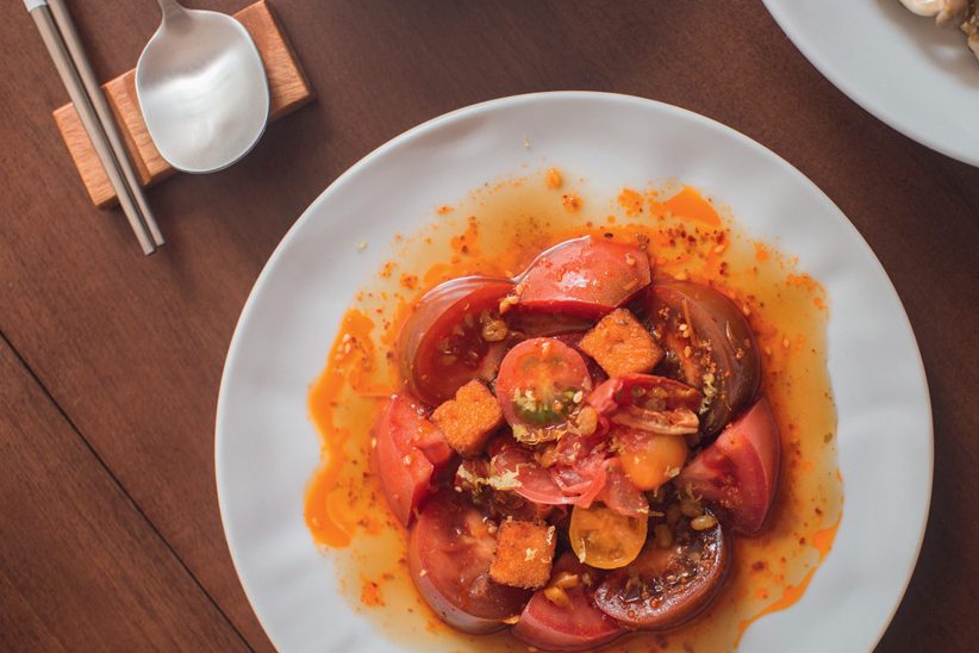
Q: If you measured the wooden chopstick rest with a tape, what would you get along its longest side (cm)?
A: About 8.3 centimeters
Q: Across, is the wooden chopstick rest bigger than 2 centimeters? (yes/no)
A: Yes
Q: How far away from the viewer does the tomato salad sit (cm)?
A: About 36.6 centimeters
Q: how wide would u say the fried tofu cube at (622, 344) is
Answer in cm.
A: About 2.1 centimeters
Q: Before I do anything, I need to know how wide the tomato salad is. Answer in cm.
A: About 12.8 centimeters
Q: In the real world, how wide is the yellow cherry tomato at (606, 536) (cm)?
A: About 2.4 centimeters
